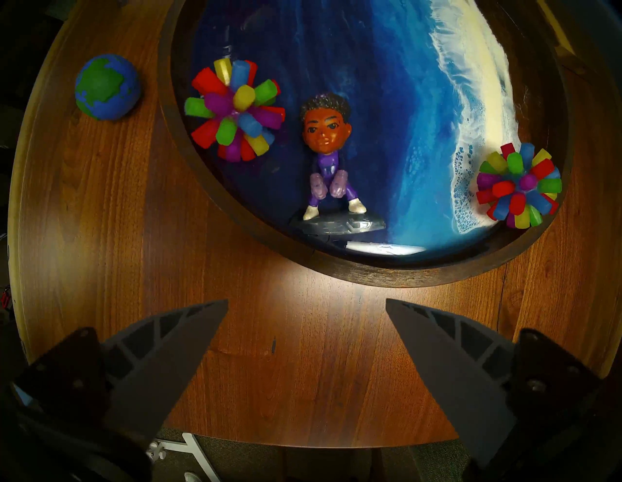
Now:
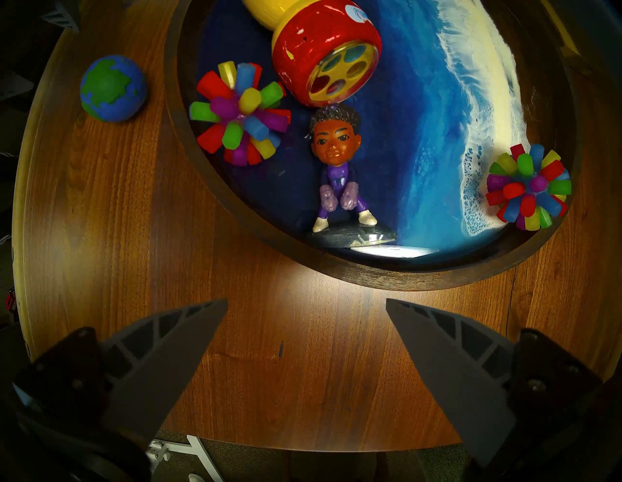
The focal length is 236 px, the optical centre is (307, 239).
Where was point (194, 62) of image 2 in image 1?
[187, 60]
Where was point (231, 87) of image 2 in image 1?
[226, 83]
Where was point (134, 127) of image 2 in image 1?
[127, 126]
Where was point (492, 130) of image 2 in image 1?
[483, 129]
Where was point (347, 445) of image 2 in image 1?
[339, 441]
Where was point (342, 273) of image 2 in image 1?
[333, 270]
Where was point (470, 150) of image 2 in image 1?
[460, 149]
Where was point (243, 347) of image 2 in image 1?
[235, 343]
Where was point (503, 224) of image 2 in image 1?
[493, 222]
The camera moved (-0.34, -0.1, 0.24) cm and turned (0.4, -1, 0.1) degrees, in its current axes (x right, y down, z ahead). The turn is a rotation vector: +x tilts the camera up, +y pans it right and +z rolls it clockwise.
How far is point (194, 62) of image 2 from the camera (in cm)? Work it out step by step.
In image 1: (187, 60)
Lens distortion: too large to triangulate
Depth by eye ~ 19.3 cm
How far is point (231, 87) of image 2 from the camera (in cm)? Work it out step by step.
In image 1: (226, 83)
Lens distortion: too large to triangulate
Depth by eye ~ 15.0 cm
